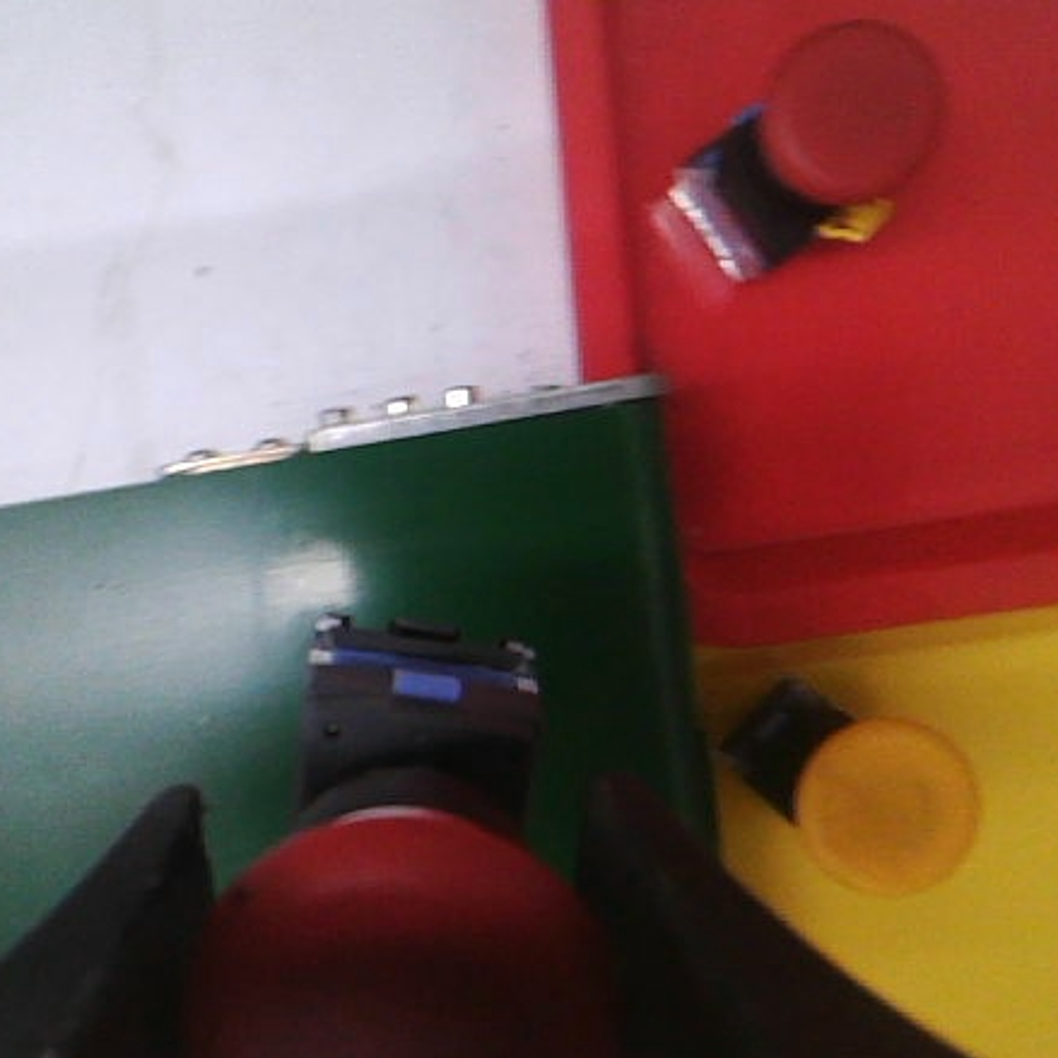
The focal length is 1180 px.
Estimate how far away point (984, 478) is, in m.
0.325
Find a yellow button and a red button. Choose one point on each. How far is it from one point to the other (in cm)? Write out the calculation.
Yellow button: pixel (885, 789), depth ~ 25.2 cm
Red button: pixel (854, 109), depth ~ 24.9 cm
Offset in the image plane ~ 14.2 cm
Depth offset = 25.2 - 24.9 = 0.3 cm
Distance = sqrt(offset in the image plane**2 + depth offset**2) = sqrt(14.2**2 + 0.3**2) = 14.2 cm
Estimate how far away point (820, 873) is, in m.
0.326
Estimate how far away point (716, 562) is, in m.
0.317
